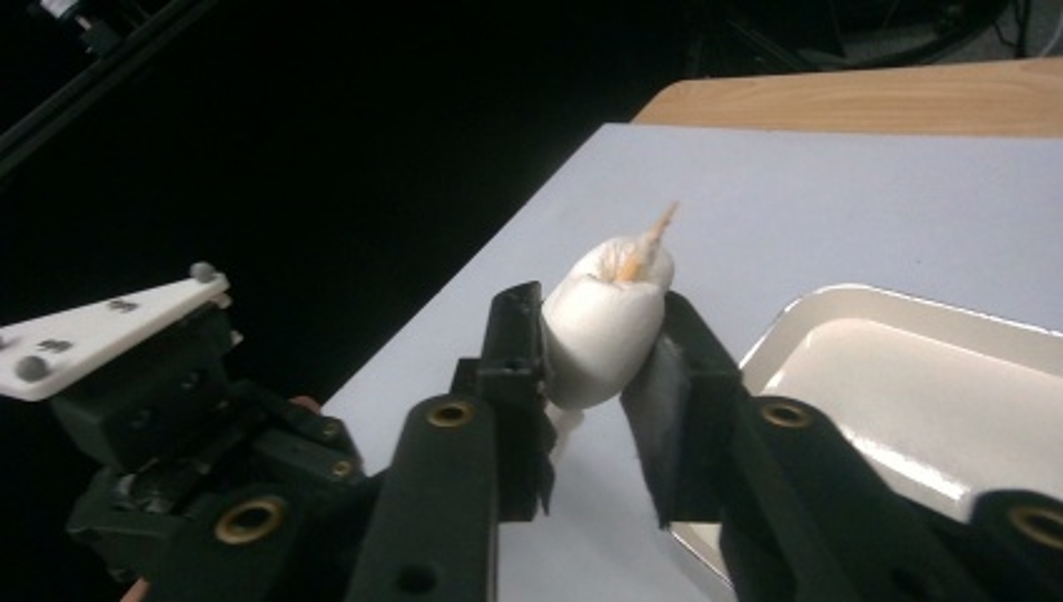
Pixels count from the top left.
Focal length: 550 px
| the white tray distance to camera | 22.1 cm. |
